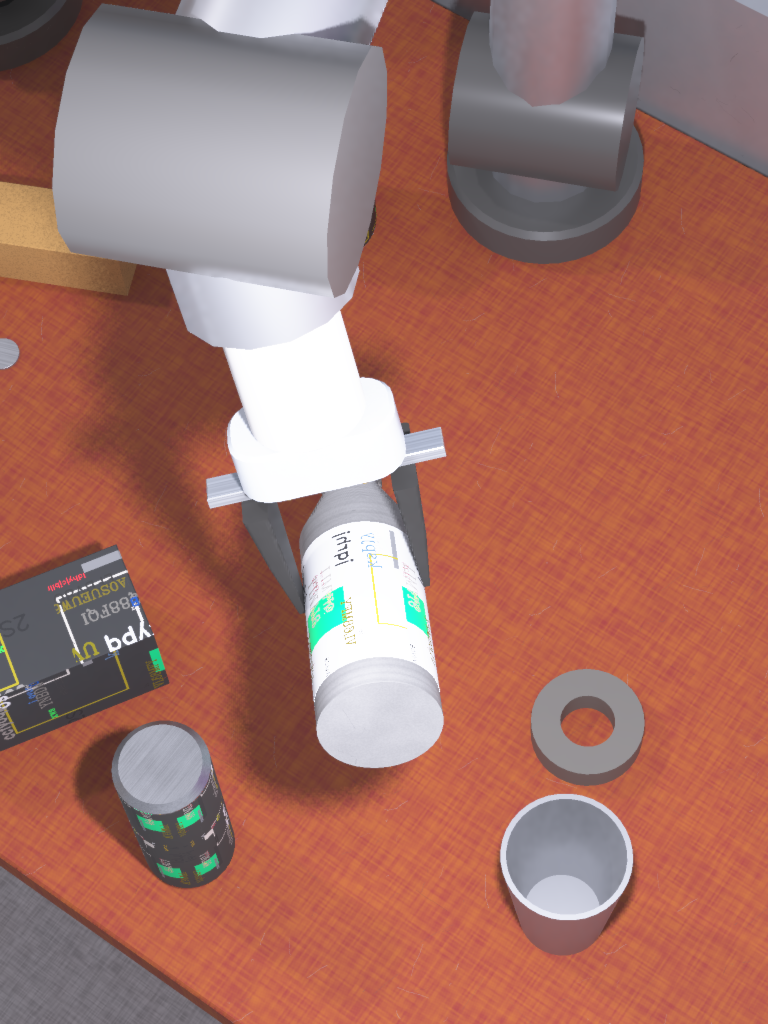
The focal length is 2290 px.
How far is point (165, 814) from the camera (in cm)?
120.7
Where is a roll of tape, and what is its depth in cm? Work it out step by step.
Pixel: (596, 697)
Opposite edges: (588, 669), (588, 785)
Span in the image = 785 - 669 = 116 px
Real span ~ 6.9 cm
Depth = focal length * real span / span in the image = 2290 * 6.9 / 116 = 136.2 cm
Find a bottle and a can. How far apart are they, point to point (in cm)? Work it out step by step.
Bottle: pixel (368, 631), depth ~ 100.4 cm
Can: pixel (174, 803), depth ~ 120.5 cm
Difference across the image ~ 14.4 cm
Depth difference = 120.5 - 100.4 = 20.1 cm
Total distance = sqrt(difference across the image**2 + depth difference**2) = sqrt(14.4**2 + 20.1**2) = 24.7 cm
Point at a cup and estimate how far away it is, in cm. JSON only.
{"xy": [565, 870], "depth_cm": 130.6}
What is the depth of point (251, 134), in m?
0.842
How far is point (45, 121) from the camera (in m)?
1.578
